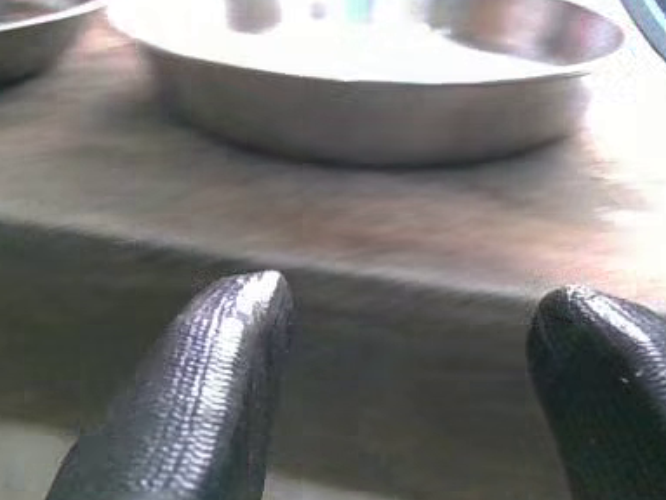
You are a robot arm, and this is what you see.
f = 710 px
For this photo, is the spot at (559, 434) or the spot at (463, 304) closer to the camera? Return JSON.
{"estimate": "spot at (559, 434)"}

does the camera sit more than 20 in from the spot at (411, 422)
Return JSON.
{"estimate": false}

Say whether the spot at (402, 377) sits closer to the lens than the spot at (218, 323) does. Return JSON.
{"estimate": false}

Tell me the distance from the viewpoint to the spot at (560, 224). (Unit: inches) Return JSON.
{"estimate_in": 7.6}

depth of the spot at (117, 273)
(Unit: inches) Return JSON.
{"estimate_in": 7.2}

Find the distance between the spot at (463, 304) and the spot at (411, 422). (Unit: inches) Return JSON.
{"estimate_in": 1.5}

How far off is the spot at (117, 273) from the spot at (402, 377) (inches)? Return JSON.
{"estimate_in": 3.0}

